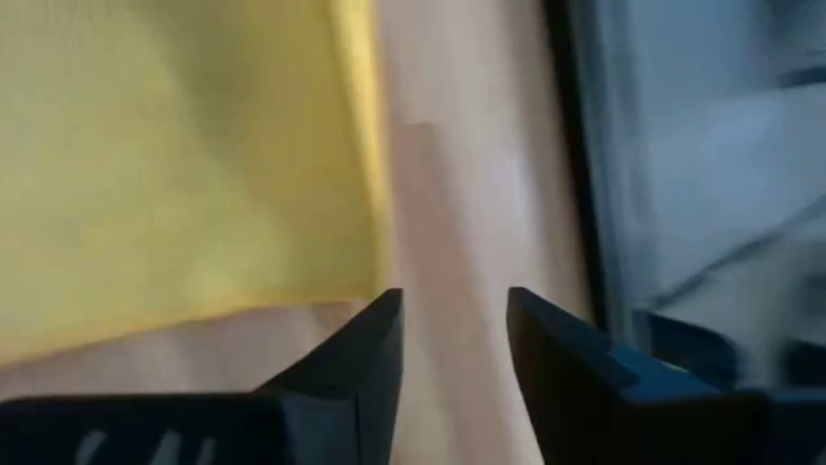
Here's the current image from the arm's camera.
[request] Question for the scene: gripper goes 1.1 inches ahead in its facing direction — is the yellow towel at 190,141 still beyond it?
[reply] yes
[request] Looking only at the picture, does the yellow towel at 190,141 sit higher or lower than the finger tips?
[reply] higher
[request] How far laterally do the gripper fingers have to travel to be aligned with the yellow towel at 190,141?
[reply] 3.2 inches left
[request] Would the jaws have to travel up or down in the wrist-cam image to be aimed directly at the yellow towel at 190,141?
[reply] up
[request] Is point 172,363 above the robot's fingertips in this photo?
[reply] no
